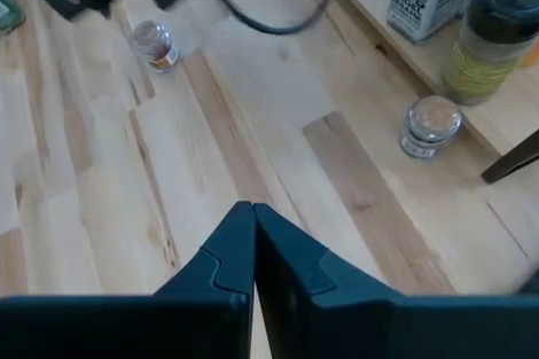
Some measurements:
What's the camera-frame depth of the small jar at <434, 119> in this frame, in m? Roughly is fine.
0.30 metres
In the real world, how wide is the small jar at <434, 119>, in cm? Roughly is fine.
4 centimetres
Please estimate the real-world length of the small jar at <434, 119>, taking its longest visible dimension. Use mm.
59 millimetres
